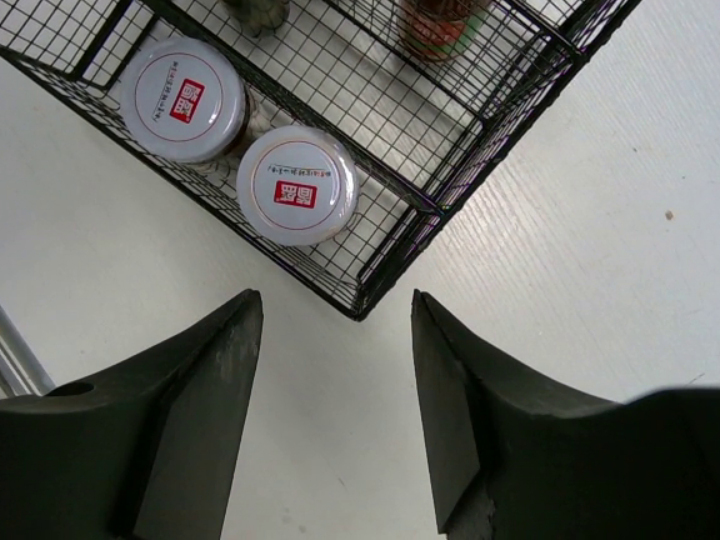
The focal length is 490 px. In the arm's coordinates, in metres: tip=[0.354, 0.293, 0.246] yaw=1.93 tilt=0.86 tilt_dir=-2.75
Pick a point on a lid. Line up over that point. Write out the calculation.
Lid: at (296, 176)
Spot straight below the gripper: (360, 259)
Offset right in the picture ≈ -0.027 m
Offset up in the picture ≈ 0.048 m
Picture right, in the arm's axes = (cos(yaw), sin(yaw)) = (cos(1.93), sin(1.93)) = (-0.352, 0.936)
Picture up, in the arm's axes = (-sin(yaw), cos(yaw)) = (-0.936, -0.352)
Move = offset right * picture right + offset up * picture up = -0.027 * (-0.352, 0.936) + 0.048 * (-0.936, -0.352) = (-0.035, -0.042) m
Goal = tip + move = (0.354, 0.293) + (-0.035, -0.042) = (0.319, 0.251) m
Distance to move = sqrt((-0.035)^2 + (-0.042)^2) = 0.055 m
Already lined up (within 0.02 m)? 0.055 >= 0.02, so no
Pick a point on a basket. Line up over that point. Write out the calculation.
Basket: at (74, 8)
Spot straight below the gripper: (360, 259)
Offset right in the picture ≈ -0.219 m
Offset up in the picture ≈ 0.190 m
Picture right, in the arm's axes = (cos(yaw), sin(yaw)) = (cos(1.93), sin(1.93)) = (-0.352, 0.936)
Picture up, in the arm's axes = (-sin(yaw), cos(yaw)) = (-0.936, -0.352)
Move = offset right * picture right + offset up * picture up = -0.219 * (-0.352, 0.936) + 0.190 * (-0.936, -0.352) = (-0.101, -0.272) m
Goal = tip + move = (0.354, 0.293) + (-0.101, -0.272) = (0.253, 0.021) m
Distance to move = sqrt((-0.101)^2 + (-0.272)^2) = 0.290 m
Already lined up (within 0.02 m)? 0.290 >= 0.02, so no
